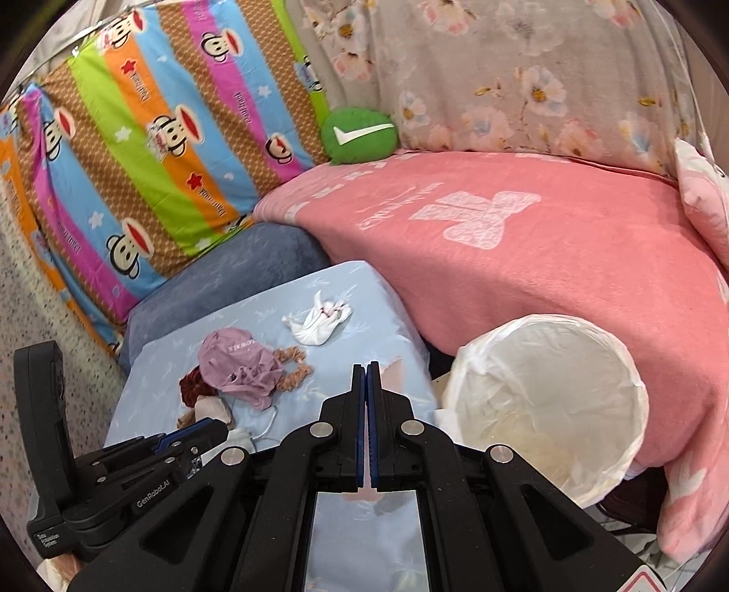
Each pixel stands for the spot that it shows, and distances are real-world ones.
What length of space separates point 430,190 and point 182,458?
0.735 metres

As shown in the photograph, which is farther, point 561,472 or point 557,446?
point 557,446

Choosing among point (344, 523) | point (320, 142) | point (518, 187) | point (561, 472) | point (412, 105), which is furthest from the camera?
point (320, 142)

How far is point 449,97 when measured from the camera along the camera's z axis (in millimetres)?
811

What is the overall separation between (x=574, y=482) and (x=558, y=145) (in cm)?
93.9

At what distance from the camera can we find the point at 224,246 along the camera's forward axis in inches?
40.02

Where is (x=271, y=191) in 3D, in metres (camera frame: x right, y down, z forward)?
(-0.412, -0.496, 1.109)

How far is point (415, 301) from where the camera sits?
57.6 centimetres

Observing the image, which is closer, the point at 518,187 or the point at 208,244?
the point at 518,187

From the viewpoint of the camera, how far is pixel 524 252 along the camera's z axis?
392 mm

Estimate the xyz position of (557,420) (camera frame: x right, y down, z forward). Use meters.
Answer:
(0.322, 0.192, 0.367)

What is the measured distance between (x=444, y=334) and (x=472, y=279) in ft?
0.512

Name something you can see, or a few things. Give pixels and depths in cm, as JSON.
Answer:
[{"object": "bin", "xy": [547, 405], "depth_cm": 38.5}, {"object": "pink scrap", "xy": [394, 374], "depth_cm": 34.8}]

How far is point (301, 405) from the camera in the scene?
0.344 m

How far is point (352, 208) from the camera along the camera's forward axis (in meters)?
0.707

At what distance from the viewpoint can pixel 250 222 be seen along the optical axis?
44.07 inches

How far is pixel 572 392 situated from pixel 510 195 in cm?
44.4

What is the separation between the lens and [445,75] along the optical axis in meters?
0.736
